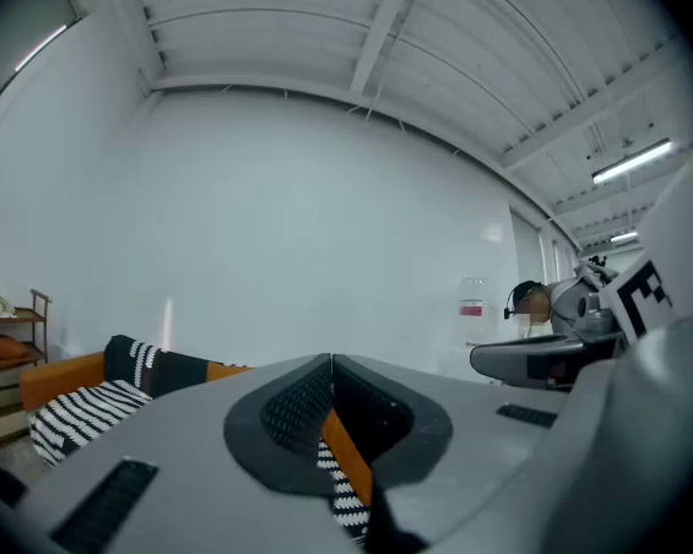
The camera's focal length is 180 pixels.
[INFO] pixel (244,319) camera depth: 1018mm
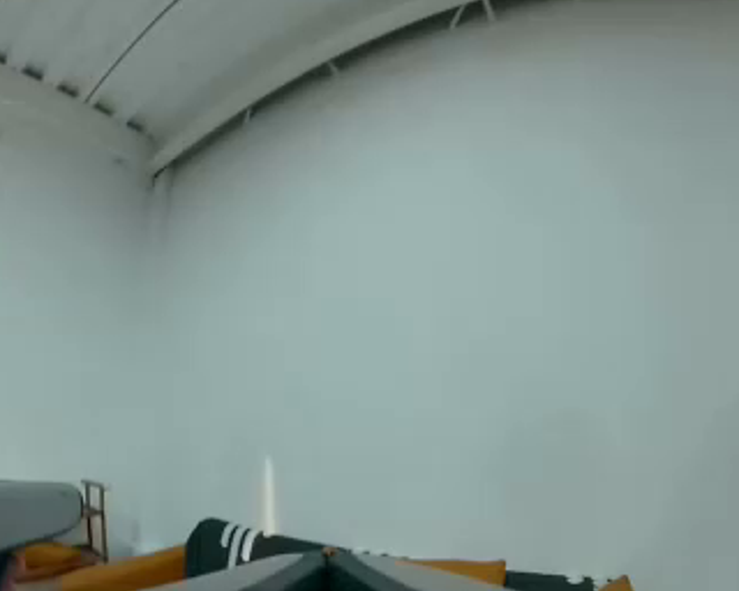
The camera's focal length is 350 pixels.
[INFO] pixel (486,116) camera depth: 1344mm
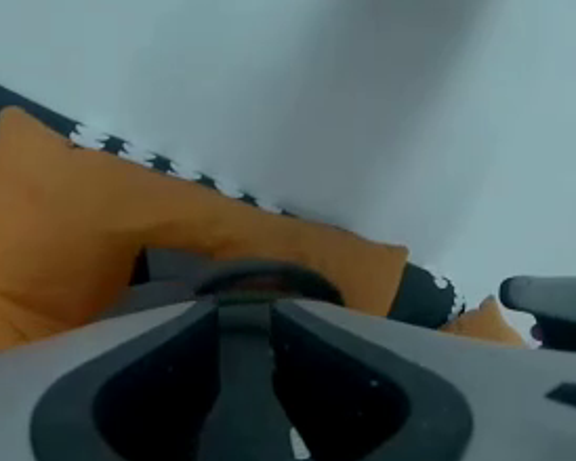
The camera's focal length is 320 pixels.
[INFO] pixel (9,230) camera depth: 245mm
